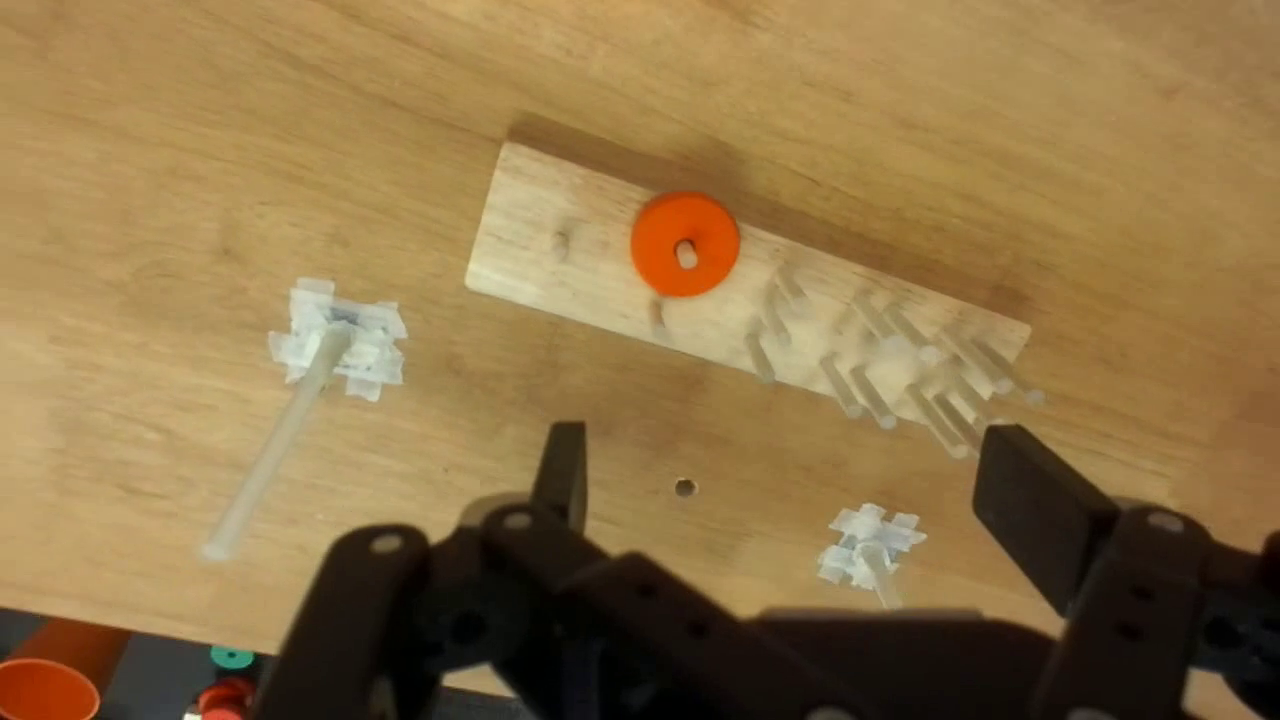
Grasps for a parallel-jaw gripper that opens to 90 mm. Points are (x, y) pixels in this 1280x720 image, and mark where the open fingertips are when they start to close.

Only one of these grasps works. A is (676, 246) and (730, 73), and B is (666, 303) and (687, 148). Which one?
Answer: B

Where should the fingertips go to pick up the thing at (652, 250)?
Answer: [[603, 263], [752, 194]]

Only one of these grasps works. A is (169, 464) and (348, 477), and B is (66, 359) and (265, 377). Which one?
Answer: A

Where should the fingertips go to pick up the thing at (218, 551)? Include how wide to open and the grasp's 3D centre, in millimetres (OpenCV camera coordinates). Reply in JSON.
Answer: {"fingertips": [[222, 438], [317, 478]], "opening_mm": 29, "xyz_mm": [-112, 29, 222]}

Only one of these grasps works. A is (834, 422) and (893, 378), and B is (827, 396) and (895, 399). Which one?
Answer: A

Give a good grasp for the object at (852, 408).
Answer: [[826, 427], [901, 373]]

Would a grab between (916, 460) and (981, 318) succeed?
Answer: Yes

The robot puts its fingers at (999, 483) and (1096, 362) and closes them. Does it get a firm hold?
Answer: No

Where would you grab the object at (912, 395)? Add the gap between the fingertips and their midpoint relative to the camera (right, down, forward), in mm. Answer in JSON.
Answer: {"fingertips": [[910, 473], [1001, 302]], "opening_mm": 85, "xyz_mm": [131, 12, 309]}

